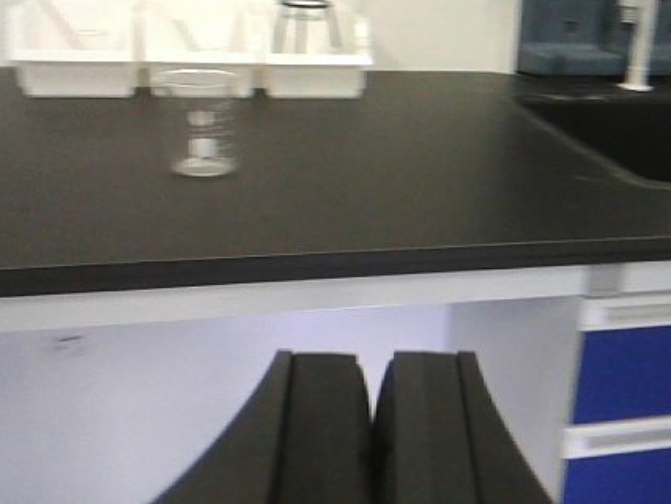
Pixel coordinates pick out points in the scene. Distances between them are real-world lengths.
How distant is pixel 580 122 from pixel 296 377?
3.922 ft

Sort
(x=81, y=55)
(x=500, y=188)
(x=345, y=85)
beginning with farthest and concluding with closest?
(x=345, y=85) → (x=81, y=55) → (x=500, y=188)

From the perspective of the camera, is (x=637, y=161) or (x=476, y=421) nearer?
(x=476, y=421)

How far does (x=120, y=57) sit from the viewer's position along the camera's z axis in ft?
3.436

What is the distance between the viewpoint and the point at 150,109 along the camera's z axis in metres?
1.034

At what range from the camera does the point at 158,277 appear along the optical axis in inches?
24.49

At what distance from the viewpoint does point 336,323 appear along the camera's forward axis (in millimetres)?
1075

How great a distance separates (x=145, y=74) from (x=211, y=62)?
10.6 cm

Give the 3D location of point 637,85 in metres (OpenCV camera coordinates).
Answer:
(0.507, -0.280, 1.280)

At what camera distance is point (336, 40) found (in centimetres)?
118.3

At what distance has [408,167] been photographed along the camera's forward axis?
2.793ft

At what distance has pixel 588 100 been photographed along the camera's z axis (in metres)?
1.210

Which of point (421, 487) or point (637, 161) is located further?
point (637, 161)

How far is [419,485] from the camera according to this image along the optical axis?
8.8cm

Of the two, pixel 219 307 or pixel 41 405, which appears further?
pixel 41 405

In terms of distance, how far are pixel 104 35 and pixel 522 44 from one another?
27.65 inches

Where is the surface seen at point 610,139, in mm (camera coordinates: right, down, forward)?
(445, -182, 1238)

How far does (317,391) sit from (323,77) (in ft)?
3.440

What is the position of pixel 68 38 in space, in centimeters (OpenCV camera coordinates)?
(-37.4, -30.1, 111.2)

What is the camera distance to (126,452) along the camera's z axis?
1092 millimetres

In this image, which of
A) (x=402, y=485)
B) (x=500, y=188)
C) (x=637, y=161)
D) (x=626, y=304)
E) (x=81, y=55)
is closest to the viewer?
(x=402, y=485)

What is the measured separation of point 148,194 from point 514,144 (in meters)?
0.458
